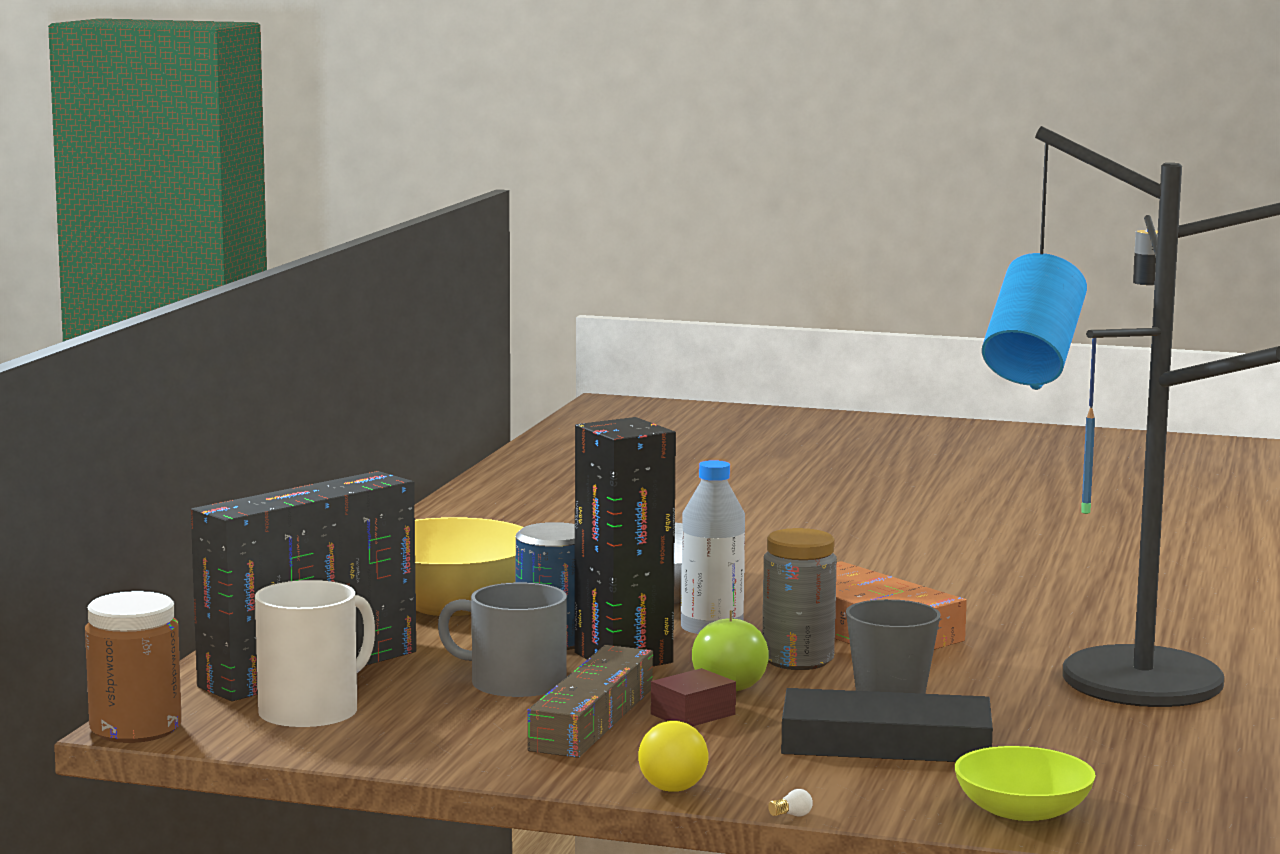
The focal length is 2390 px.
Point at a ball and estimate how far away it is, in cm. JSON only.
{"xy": [673, 756], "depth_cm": 190.7}
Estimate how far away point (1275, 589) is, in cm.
251.3
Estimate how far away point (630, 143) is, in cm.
501.7
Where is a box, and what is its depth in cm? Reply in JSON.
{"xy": [589, 701], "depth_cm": 203.6}
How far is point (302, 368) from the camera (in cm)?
278.1
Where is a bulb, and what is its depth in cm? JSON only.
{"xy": [792, 804], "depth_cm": 187.5}
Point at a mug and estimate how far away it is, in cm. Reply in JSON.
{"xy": [513, 638], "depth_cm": 214.9}
